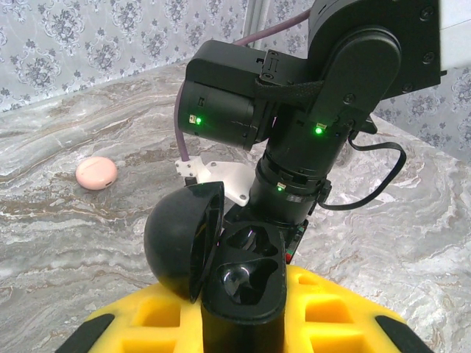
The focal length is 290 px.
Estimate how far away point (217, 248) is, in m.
0.081
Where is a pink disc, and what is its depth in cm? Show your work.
Pixel: (97, 172)
Opposite edges: (76, 173), (116, 173)
Size in pixels = 116 - 76 = 40 px
Real size: about 4.8 cm
Distance from the camera = focal length * real size / size in pixels = 290 * 4.8 / 40 = 34.8 cm
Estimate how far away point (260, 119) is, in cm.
20.5
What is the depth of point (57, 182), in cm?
37.0
